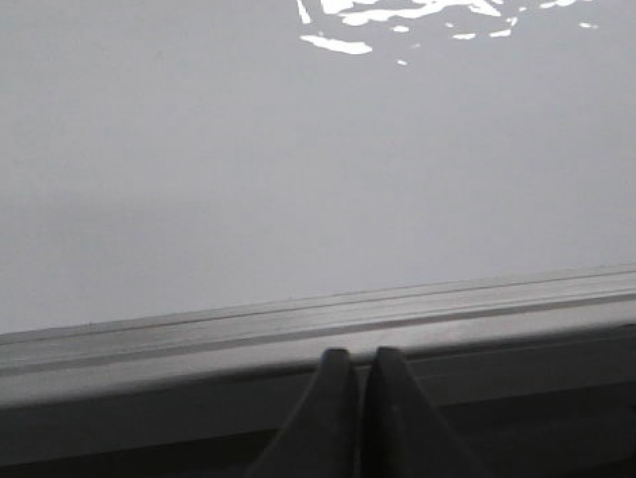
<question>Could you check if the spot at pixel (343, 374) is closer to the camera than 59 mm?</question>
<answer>nope</answer>
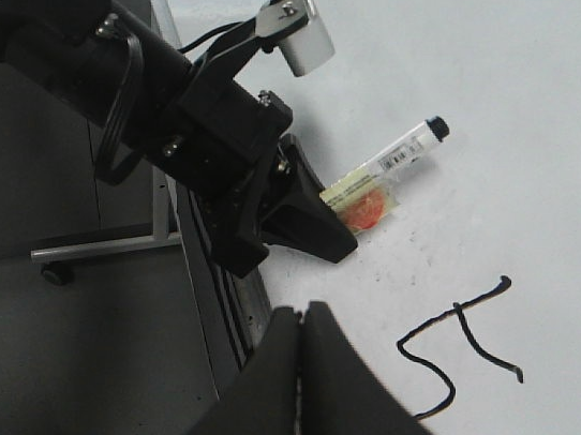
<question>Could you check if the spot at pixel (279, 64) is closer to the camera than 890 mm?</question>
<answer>yep</answer>
